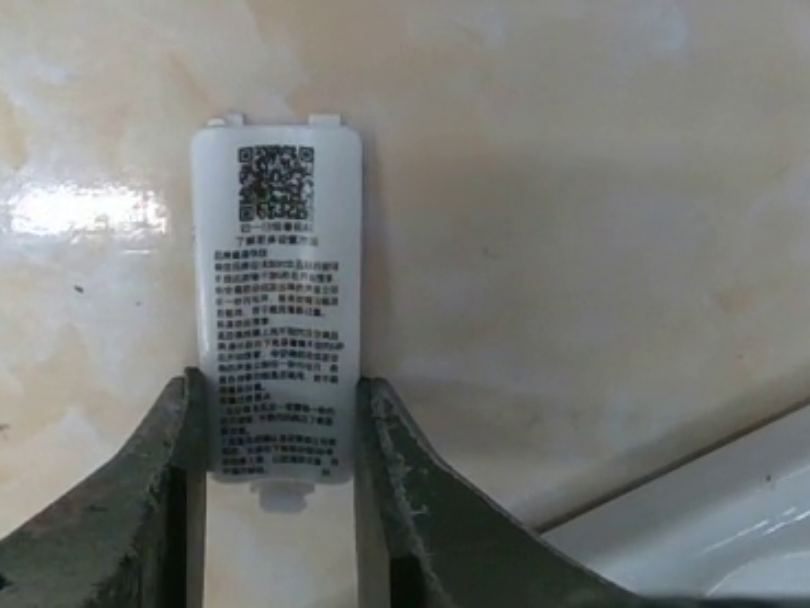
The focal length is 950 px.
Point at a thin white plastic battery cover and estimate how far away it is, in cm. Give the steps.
Pixel: (275, 170)
Edge pixels: (198, 313), (358, 313)
Span in the image = 358 - 198 = 160 px
Actual span ≈ 2.4 cm
Distance = focal length * actual span / span in the image = 950 * 2.4 / 160 = 14.2 cm
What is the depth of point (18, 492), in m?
0.161
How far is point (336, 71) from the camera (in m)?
0.131
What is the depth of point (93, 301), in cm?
14.6
